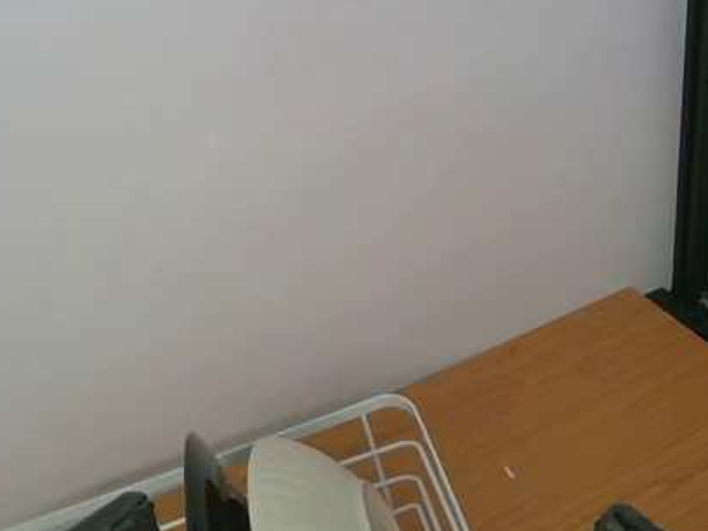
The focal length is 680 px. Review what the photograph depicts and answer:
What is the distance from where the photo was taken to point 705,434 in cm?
48.7

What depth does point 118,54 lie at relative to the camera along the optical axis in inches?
15.98

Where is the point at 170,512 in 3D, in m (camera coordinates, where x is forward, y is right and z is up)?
(0.550, -0.150, -0.203)

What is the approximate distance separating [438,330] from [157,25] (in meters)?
0.33

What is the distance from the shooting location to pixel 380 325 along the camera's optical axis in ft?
1.86

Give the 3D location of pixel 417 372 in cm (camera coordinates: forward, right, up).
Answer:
(60.6, 5.7, -9.6)

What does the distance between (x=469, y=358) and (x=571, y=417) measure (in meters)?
0.12

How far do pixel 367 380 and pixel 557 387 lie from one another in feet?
0.53

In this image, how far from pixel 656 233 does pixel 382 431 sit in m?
0.31

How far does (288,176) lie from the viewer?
0.48 meters

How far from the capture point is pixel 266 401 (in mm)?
568

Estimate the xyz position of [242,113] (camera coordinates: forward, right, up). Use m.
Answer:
(0.446, -0.072, 0.098)

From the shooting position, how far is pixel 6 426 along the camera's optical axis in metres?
0.50

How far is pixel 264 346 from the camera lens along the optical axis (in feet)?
1.77

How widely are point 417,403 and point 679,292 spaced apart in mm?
288

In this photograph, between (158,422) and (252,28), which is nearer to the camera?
(252,28)

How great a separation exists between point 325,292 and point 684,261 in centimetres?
35.0

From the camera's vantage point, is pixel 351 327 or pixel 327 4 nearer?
pixel 327 4

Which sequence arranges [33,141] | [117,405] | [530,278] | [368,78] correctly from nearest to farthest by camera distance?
[33,141], [368,78], [117,405], [530,278]

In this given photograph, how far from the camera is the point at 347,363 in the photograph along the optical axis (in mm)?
576

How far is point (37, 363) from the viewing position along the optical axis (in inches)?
19.12

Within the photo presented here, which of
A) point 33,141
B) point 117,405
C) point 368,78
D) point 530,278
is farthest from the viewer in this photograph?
point 530,278

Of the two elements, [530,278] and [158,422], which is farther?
[530,278]
